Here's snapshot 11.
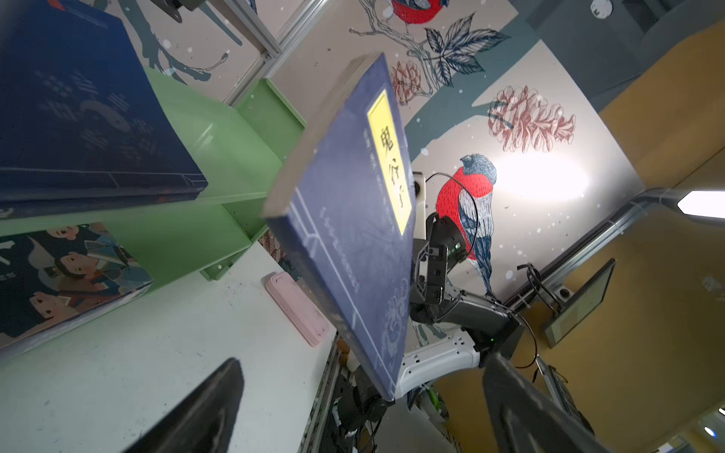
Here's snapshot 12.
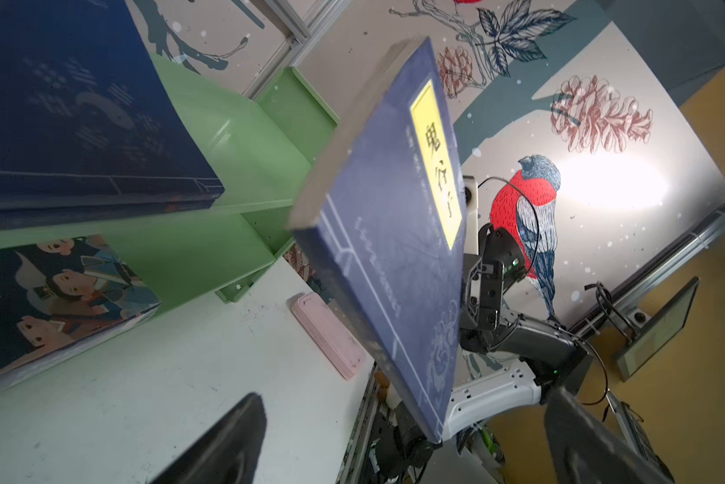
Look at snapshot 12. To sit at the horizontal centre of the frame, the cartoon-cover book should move right.
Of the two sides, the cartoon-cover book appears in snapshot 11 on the left.
